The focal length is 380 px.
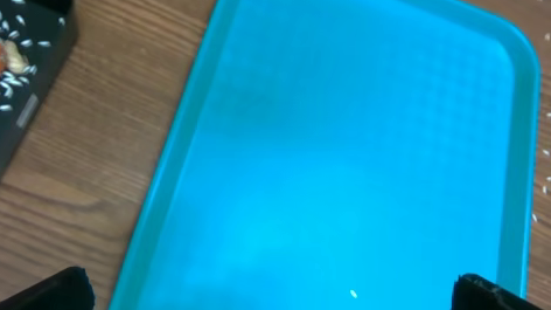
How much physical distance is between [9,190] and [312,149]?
215 millimetres

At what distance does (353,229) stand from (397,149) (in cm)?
8.0

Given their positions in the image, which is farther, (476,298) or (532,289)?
(532,289)

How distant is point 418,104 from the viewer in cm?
33.6

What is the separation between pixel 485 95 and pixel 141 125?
1.005 ft

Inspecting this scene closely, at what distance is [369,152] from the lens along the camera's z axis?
0.314 metres

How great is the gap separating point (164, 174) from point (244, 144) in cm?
6.4

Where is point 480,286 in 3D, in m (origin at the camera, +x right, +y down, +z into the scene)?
(0.046, 0.029, 0.085)

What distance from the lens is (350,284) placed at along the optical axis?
0.285 meters

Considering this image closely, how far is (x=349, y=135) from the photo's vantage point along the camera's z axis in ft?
1.029

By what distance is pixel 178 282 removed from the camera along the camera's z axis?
0.847 feet

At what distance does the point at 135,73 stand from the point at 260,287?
18.4 centimetres

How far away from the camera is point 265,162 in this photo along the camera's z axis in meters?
0.292

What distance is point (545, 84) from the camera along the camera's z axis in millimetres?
378

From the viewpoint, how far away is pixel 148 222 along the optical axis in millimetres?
255

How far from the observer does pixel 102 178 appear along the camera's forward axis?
0.869ft

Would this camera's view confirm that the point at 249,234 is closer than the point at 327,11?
Yes

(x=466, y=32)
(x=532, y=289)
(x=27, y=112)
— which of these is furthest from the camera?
(x=466, y=32)

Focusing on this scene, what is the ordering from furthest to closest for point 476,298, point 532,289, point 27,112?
point 532,289 > point 27,112 > point 476,298

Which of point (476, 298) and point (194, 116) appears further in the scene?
point (194, 116)

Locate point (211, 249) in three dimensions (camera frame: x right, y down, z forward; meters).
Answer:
(-0.045, 0.067, 0.268)

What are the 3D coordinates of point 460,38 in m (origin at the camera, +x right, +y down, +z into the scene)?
(0.177, -0.112, 0.362)

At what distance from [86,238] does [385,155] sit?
0.235 meters
